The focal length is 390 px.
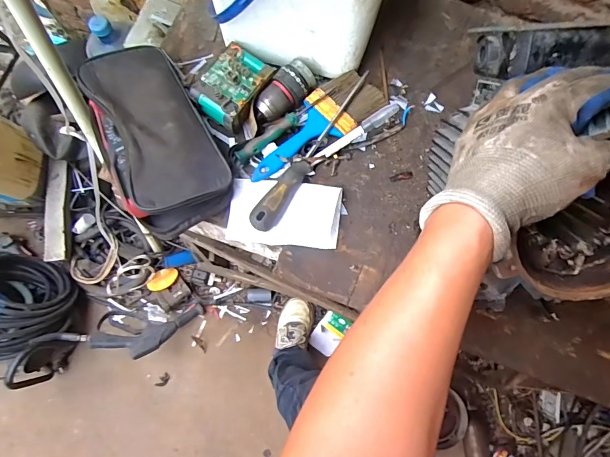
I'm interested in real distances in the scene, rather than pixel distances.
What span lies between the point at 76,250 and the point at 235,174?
0.841 m

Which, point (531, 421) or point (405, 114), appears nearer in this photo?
point (405, 114)

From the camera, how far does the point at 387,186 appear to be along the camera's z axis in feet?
1.575

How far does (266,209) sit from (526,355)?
1.097 ft

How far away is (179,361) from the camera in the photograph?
1155 mm

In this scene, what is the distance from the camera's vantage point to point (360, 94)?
47.8 centimetres

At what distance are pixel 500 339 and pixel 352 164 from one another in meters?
0.263

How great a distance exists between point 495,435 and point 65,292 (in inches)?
49.19

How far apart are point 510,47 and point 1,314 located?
3.705 feet

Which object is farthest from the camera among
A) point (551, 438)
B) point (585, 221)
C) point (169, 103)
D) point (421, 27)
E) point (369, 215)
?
point (551, 438)

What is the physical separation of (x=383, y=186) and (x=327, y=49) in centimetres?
17.4

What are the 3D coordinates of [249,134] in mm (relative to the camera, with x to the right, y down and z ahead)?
(-70, -118, 487)

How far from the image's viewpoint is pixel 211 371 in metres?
1.155

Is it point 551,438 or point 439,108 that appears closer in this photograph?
point 439,108

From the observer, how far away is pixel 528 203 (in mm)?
239

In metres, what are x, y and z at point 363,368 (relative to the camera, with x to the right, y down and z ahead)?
(0.033, 0.080, 0.221)

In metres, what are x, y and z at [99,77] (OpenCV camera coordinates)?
(-0.229, -0.168, 0.431)

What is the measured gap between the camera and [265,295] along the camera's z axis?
3.861 feet

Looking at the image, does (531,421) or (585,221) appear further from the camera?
(531,421)

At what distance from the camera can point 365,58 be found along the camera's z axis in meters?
0.501

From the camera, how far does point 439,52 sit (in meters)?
0.516

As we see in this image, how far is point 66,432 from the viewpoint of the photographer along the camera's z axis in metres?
1.070

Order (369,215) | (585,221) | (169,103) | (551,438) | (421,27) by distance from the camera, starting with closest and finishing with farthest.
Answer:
(585,221)
(169,103)
(369,215)
(421,27)
(551,438)
